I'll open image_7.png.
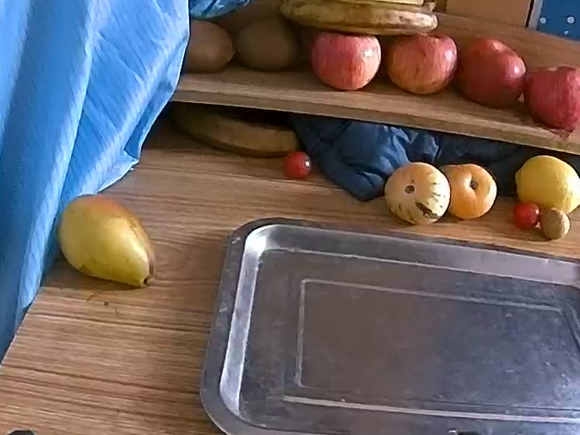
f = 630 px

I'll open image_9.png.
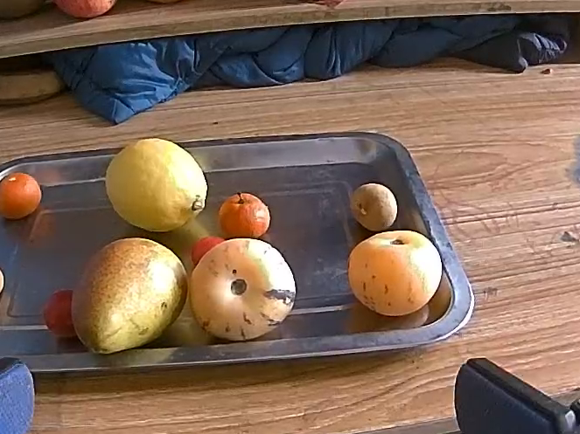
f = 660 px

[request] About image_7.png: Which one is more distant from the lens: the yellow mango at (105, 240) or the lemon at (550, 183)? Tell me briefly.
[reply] The lemon is the farther one.
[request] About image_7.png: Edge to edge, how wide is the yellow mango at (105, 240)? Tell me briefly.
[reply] Best guess: 6.6 centimeters.
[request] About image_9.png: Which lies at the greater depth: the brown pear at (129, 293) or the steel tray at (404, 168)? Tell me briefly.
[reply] The steel tray lies farther out.
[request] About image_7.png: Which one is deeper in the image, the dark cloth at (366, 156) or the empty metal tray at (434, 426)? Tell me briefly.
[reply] Looks like the dark cloth.
